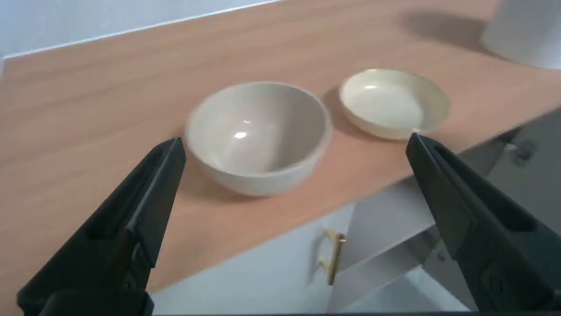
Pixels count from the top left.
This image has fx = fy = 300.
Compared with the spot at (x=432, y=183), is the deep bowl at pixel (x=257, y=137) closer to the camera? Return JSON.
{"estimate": false}
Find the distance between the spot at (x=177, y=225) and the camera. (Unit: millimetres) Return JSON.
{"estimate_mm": 290}
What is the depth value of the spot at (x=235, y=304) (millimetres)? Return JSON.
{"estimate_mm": 396}
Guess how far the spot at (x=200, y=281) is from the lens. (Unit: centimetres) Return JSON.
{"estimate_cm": 30.3}
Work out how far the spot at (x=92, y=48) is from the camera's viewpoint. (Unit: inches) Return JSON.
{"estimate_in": 22.8}
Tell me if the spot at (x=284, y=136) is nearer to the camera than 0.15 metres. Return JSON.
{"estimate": false}
